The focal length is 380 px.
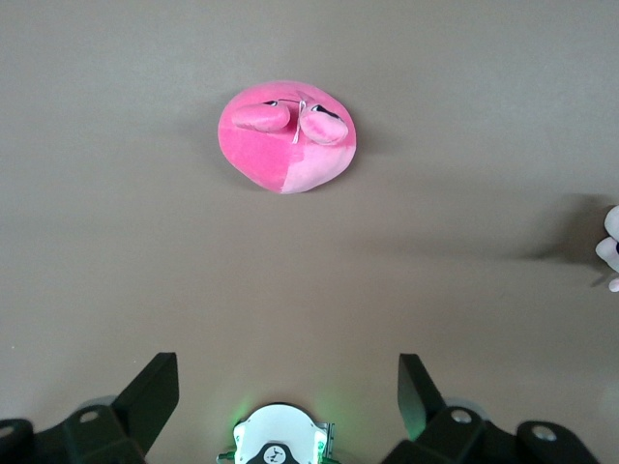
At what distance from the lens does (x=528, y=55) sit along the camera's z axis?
1.735 feet

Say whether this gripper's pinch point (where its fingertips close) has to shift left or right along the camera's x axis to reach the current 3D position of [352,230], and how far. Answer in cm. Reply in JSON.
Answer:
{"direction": "right", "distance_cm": 7.6}

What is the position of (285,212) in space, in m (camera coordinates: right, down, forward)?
(-0.043, -0.039, 0.608)

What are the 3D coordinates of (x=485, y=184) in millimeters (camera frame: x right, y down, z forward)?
(269, -81, 582)

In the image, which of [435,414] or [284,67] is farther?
[284,67]

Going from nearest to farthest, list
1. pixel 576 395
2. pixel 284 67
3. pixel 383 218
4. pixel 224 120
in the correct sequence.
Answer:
pixel 224 120, pixel 284 67, pixel 383 218, pixel 576 395

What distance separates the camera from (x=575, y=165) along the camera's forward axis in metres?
0.569

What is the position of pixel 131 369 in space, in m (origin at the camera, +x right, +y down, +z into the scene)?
(-0.344, 0.254, 0.707)

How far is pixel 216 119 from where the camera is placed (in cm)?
57.1

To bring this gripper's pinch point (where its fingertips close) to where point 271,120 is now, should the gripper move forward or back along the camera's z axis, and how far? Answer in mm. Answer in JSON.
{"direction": "forward", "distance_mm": 224}

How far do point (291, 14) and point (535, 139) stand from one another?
1.324 ft

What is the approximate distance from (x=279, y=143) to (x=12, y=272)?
0.567 m

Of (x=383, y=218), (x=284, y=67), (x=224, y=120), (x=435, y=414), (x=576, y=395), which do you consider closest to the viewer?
(x=435, y=414)

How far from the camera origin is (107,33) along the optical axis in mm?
542

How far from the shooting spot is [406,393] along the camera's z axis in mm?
137

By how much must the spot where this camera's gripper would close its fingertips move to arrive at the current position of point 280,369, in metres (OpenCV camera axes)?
(-0.048, 0.185, 0.528)

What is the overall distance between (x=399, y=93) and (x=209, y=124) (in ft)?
0.953

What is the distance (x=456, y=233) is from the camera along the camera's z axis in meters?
0.607

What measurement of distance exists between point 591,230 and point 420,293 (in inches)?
11.35

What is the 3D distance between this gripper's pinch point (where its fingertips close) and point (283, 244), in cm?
46.3

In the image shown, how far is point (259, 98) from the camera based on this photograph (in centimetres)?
45.3

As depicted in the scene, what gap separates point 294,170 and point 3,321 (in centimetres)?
63.9

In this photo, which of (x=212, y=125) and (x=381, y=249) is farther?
(x=381, y=249)

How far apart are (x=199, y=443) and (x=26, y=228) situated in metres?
0.517

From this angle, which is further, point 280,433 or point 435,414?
point 280,433

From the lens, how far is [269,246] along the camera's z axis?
2.053 feet

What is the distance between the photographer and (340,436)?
731 mm
